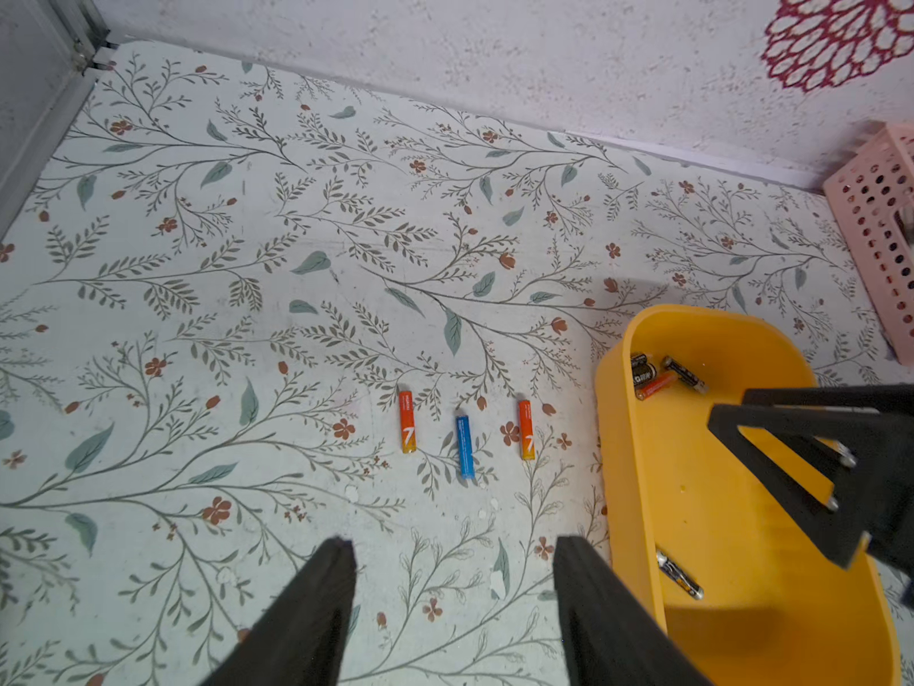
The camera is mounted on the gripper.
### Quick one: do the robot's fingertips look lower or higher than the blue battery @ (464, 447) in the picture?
The robot's fingertips are lower in the picture.

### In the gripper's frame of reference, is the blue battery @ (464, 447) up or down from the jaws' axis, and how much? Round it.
The gripper should go 4 inches down.

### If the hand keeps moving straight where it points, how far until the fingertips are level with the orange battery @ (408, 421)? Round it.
About 6 inches.

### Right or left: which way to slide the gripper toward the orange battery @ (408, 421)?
left

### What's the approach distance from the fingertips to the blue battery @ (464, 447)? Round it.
The blue battery @ (464, 447): 6 inches.

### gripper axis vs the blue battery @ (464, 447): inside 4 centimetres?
no

